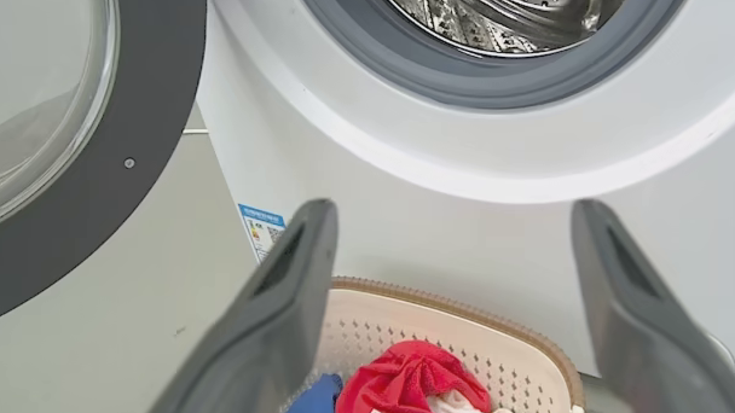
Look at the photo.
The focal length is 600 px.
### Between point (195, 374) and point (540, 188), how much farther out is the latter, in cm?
41.0 centimetres

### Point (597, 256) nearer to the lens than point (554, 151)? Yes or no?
Yes

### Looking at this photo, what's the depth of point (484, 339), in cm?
53.6 centimetres

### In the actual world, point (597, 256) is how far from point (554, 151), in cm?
40.0 centimetres

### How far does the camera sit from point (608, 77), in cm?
41.4 centimetres

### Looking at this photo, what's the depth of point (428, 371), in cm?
56.5 centimetres

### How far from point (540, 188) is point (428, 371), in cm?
20.6 centimetres

